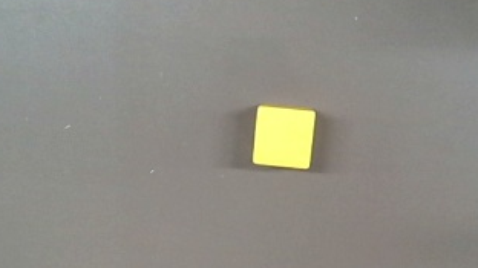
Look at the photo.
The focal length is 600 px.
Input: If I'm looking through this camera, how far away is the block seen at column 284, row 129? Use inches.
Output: about 20.2 inches
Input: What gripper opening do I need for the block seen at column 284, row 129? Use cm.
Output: about 5.2 centimetres
